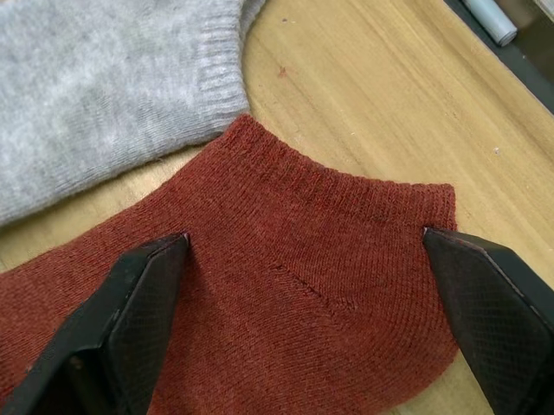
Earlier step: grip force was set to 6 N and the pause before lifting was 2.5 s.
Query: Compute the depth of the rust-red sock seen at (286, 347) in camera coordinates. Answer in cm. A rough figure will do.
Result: 9
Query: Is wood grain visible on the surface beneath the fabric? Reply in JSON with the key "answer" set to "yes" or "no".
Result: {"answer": "yes"}
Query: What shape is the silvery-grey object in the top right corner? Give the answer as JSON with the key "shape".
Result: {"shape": "cylinder"}
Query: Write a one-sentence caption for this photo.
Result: A black gripper reaches over a rust-red sock lying beside a grey one on a wooden surface.
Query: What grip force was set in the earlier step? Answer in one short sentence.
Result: The grip force was set to 6 N.
